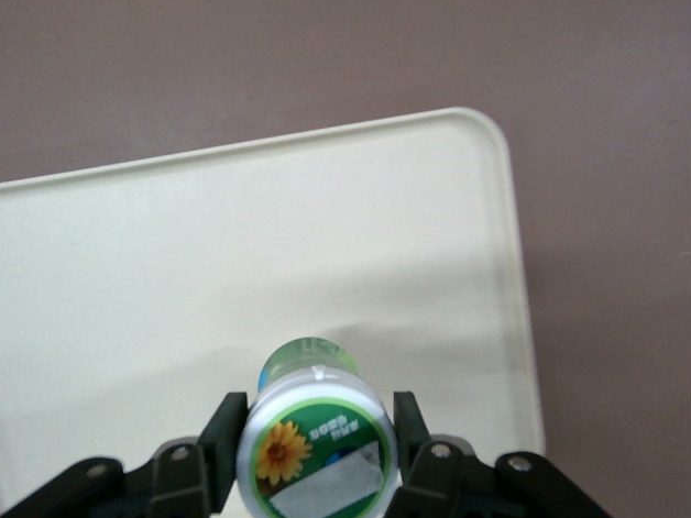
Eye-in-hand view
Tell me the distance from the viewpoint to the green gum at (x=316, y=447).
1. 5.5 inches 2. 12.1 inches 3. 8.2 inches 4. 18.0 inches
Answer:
1
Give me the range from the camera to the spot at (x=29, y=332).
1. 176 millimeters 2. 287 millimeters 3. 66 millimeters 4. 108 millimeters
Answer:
2
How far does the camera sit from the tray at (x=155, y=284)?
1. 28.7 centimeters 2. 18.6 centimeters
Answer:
1
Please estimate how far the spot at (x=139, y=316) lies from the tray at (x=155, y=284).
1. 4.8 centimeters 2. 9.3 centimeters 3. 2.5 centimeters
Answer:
3
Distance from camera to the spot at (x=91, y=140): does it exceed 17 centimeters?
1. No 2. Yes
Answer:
2
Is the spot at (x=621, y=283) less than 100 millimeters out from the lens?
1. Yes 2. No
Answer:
2
